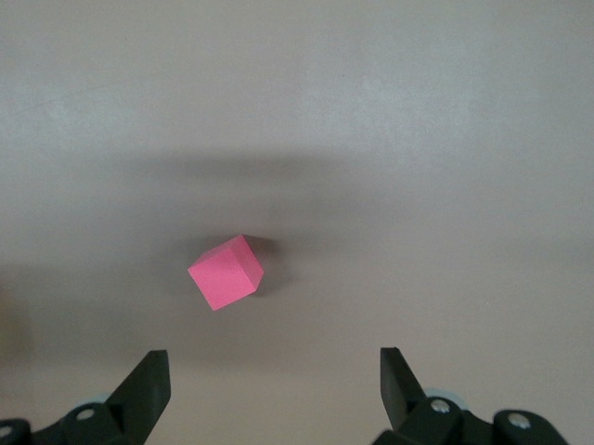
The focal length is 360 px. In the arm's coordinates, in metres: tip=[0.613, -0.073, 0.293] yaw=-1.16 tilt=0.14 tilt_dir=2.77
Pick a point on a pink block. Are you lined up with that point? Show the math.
Pink block: at (227, 273)
Where the gripper would land: (312, 220)
Error right in the picture ≈ -0.095 m
Error up in the picture ≈ -0.052 m
Picture right, in the arm's axes = (cos(yaw), sin(yaw)) = (cos(-1.16), sin(-1.16)) = (0.399, -0.917)
Picture up, in the arm's axes = (-sin(yaw), cos(yaw)) = (0.917, 0.399)
Move = error right * picture right + error up * picture up = -0.095 * (0.399, -0.917) + (-0.052) * (0.917, 0.399) = (-0.086, 0.066) m
New position = tip + move = (0.613, -0.073) + (-0.086, 0.066) = (0.527, -0.007) m
Length of the move = sqrt((-0.086)^2 + 0.066^2) = 0.108 m
Lined up (within 0.02 m)? 0.108 >= 0.02, so no
